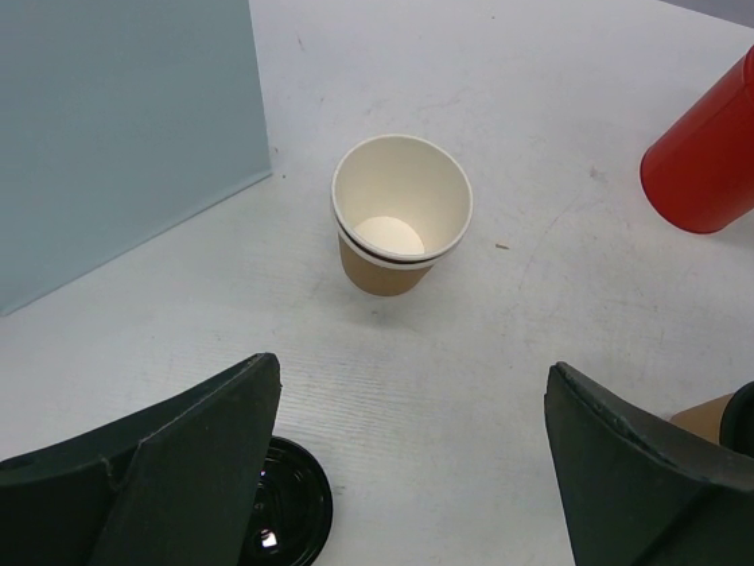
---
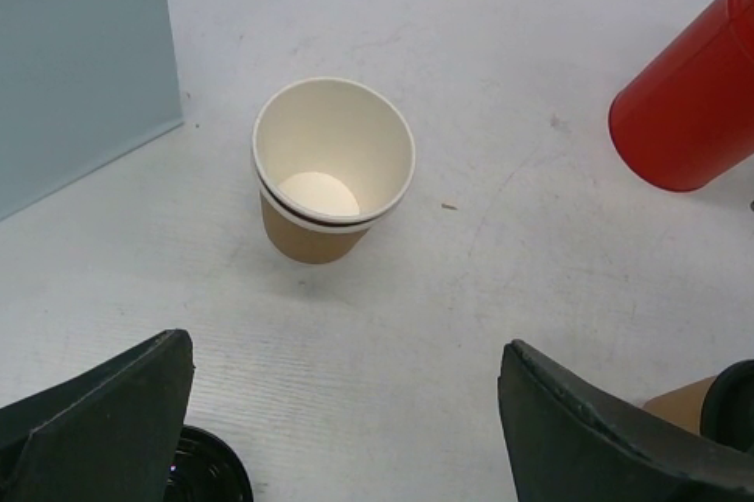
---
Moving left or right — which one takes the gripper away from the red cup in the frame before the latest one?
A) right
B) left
B
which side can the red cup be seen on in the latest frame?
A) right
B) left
A
